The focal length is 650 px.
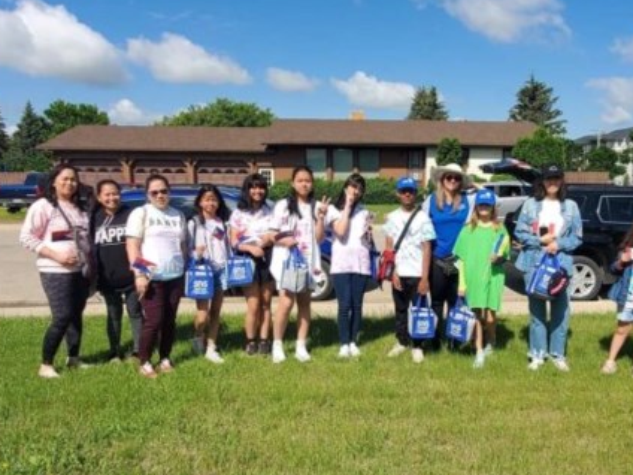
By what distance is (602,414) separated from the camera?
14.1 feet

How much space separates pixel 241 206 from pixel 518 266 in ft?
8.34

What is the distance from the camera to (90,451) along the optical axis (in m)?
4.00

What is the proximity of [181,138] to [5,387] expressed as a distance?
40704mm

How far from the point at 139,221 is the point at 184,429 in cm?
191

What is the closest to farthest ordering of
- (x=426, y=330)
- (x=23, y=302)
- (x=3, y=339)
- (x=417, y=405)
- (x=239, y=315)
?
(x=417, y=405) < (x=426, y=330) < (x=3, y=339) < (x=239, y=315) < (x=23, y=302)

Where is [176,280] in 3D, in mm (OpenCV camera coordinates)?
(-1154, 366, 5632)

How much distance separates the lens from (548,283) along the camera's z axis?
530 centimetres

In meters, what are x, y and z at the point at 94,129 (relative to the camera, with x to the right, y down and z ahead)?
(-14.64, -7.19, 45.81)

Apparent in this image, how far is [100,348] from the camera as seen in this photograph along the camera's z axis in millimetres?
6496

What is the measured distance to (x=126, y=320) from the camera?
778 cm

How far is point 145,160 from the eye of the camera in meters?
43.7

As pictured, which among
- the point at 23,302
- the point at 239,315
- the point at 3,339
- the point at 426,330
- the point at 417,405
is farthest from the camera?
the point at 23,302

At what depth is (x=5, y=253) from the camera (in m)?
15.8

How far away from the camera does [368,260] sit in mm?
5845

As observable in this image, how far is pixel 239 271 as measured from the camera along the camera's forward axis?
5794 millimetres

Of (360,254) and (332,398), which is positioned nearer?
(332,398)

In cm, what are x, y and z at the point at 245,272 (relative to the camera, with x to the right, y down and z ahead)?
(-60, 31, 580)

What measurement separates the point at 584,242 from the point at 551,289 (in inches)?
161

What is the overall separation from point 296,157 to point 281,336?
3622 centimetres

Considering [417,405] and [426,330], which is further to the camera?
[426,330]

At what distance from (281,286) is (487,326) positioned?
74.0 inches

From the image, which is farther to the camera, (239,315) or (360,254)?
(239,315)
